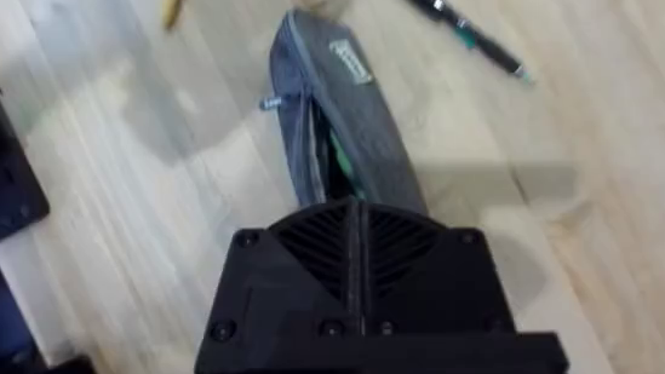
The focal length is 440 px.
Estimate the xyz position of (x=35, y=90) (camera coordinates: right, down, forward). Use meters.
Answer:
(-0.267, -0.088, 0.410)

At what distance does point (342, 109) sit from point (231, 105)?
0.140 m

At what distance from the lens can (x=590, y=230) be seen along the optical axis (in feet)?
1.137

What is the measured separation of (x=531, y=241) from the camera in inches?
13.93

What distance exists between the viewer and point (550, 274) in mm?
353

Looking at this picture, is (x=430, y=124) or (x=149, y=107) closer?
(x=430, y=124)

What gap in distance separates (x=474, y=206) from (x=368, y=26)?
0.570ft

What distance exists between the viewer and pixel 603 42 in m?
0.340

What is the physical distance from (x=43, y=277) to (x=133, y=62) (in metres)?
0.213

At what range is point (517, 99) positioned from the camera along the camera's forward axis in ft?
1.151

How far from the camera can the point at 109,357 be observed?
16.32 inches

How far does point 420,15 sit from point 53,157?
1.141 ft

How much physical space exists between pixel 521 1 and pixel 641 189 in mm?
178

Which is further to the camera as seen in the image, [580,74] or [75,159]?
[75,159]

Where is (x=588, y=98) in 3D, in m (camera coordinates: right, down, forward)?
(0.205, -0.071, 0.343)

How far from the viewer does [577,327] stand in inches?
13.85

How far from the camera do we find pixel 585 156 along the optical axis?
34.5 centimetres

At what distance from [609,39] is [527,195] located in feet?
0.461

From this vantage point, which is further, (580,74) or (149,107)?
(149,107)

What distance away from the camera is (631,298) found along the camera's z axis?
0.345m

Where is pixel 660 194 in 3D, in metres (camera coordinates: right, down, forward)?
(0.260, 0.006, 0.338)
